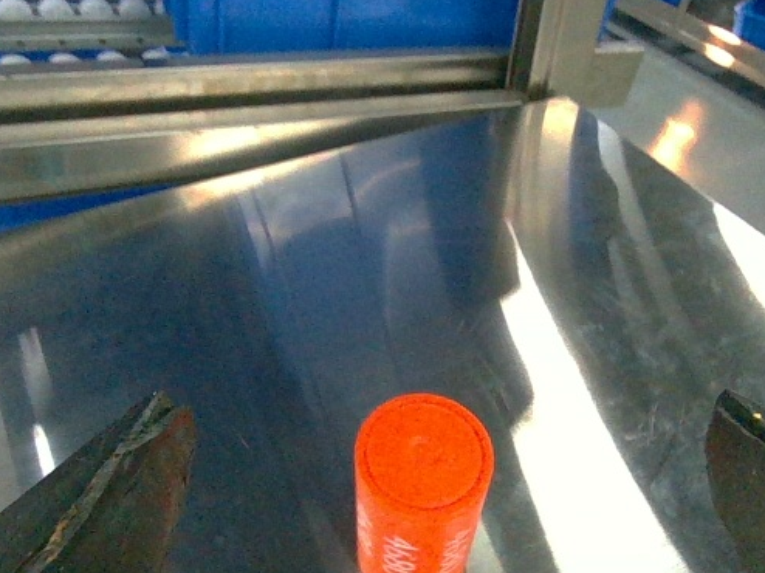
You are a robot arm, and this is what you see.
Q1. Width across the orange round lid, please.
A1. ~4.9 centimetres

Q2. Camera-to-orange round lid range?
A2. ~22.4 centimetres

